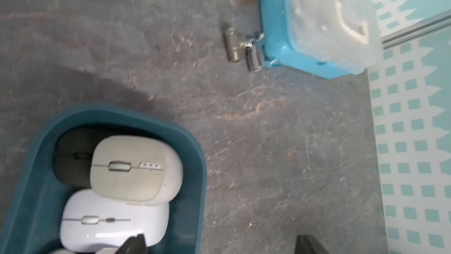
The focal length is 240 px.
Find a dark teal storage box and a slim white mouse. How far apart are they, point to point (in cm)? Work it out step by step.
Dark teal storage box: pixel (28, 237), depth ≈ 21.9 cm
Slim white mouse: pixel (99, 221), depth ≈ 23.7 cm
Offset in the image plane ≈ 5.7 cm
Depth offset = 23.7 - 21.9 = 1.8 cm
Straight-line distance = √(offset in the image plane² + depth offset²) = √(5.7² + 1.8²) = 6.0 cm
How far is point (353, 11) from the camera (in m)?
0.46
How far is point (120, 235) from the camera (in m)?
0.24
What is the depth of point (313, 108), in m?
0.55
